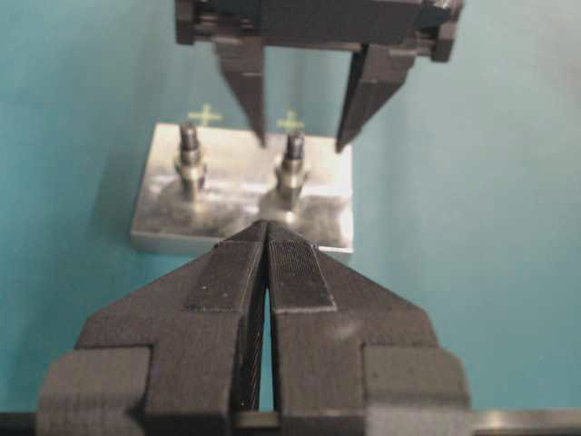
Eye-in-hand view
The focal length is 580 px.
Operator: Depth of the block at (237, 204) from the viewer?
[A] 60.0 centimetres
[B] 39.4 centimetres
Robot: B
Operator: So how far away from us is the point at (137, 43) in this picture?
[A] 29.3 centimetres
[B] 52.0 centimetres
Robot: B
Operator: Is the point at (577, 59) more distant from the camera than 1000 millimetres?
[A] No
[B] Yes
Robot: A
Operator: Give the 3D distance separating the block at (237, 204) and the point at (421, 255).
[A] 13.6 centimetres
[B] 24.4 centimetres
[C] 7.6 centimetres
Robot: A
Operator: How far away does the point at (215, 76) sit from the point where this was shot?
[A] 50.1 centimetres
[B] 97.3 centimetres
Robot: A
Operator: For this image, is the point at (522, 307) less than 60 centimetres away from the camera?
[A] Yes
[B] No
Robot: A
